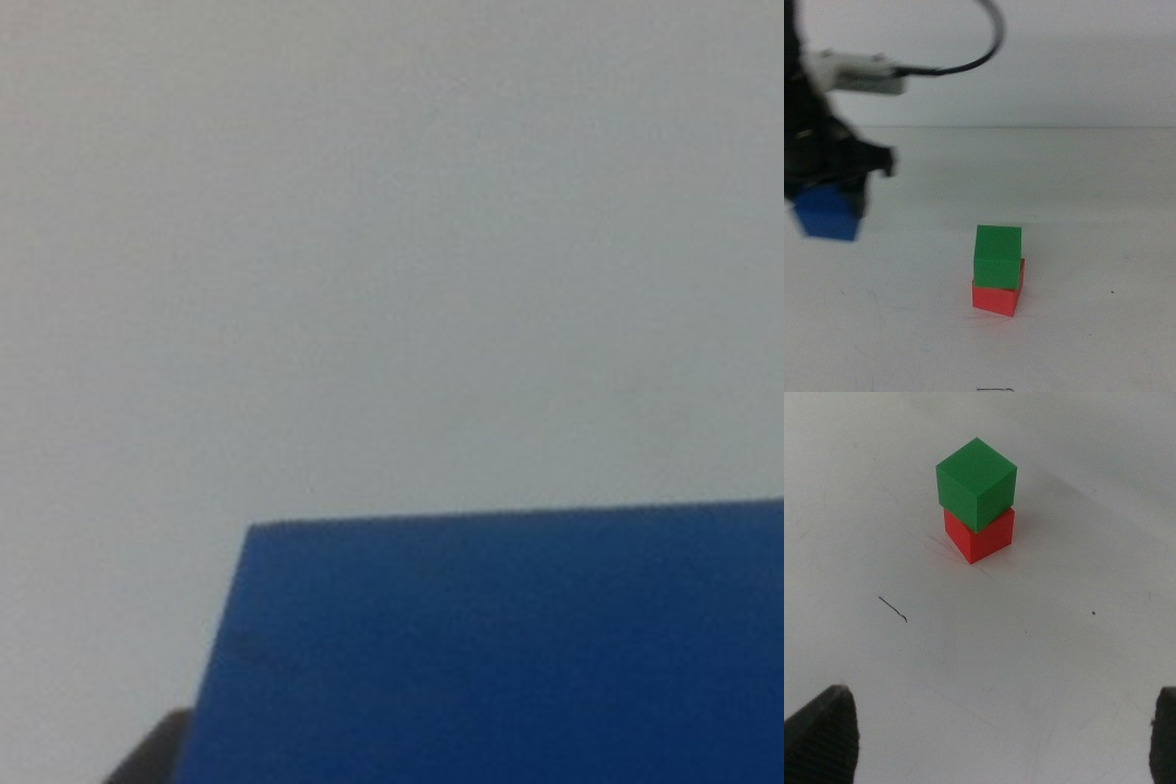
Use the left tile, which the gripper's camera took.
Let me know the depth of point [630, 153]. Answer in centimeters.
26.4
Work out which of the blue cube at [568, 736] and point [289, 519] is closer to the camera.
blue cube at [568, 736]
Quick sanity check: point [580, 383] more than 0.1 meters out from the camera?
yes
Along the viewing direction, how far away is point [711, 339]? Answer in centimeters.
26.6
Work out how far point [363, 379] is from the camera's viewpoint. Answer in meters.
0.275
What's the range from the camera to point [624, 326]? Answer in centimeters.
26.8
